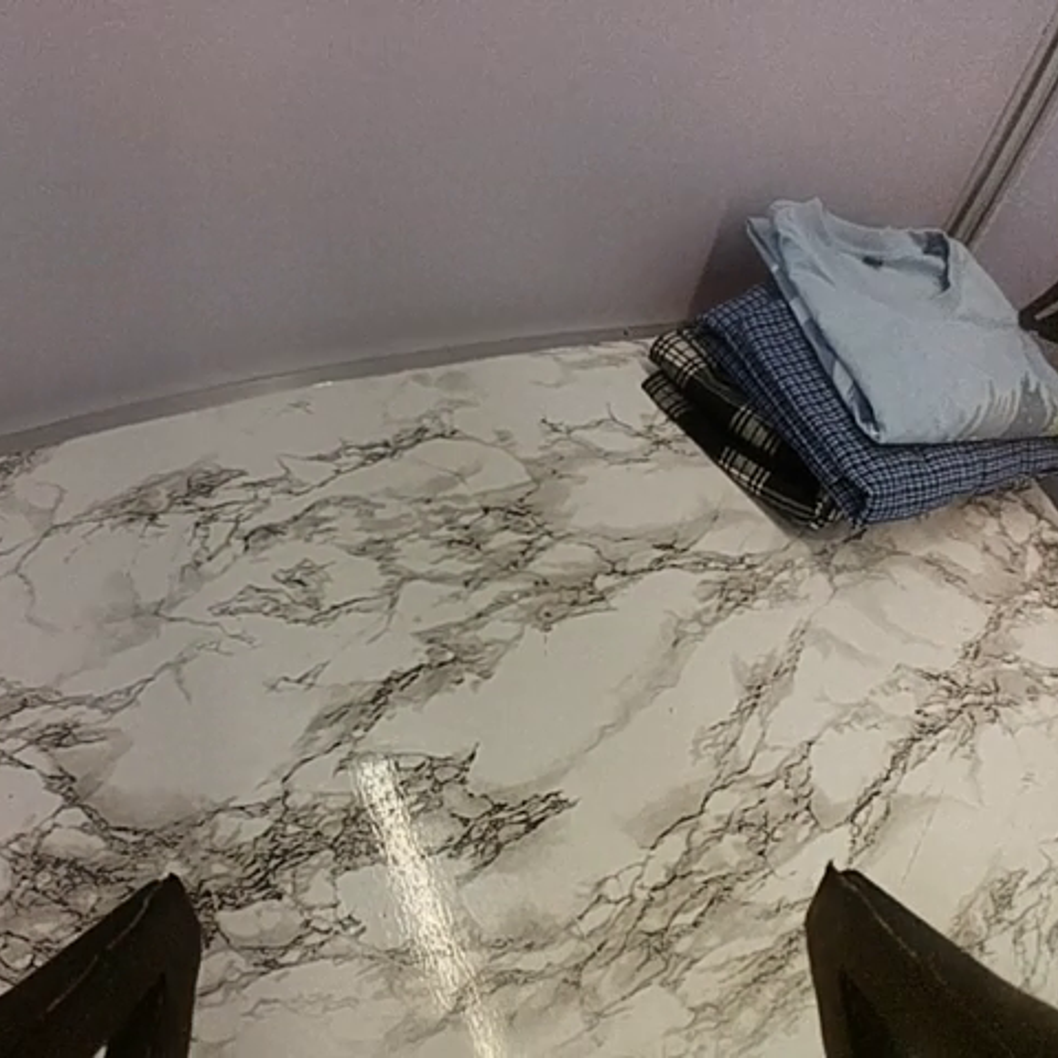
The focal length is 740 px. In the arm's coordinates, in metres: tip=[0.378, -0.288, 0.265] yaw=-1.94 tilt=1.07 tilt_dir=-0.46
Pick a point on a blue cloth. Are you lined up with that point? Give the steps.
Blue cloth: pixel (882, 483)
Going straight down, the gripper lands at: (413, 988)
Error right in the picture ≈ 0.268 m
Error up in the picture ≈ 0.263 m
Picture right, in the arm's axes = (cos(yaw), sin(yaw)) = (cos(-1.94), sin(-1.94)) = (-0.361, -0.933)
Picture up, in the arm's axes = (-sin(yaw), cos(yaw)) = (0.933, -0.361)
Move = error right · picture right + error up · picture up = 0.268 · (-0.361, -0.933) + 0.263 · (0.933, -0.361) = (0.149, -0.345) m
Target = tip + move = (0.378, -0.288) + (0.149, -0.345) = (0.527, -0.633) m
Length of the move = √(0.149² + (-0.345)²) = 0.376 m
Lined up (within 0.02 m)? 0.376 ≥ 0.02, so no
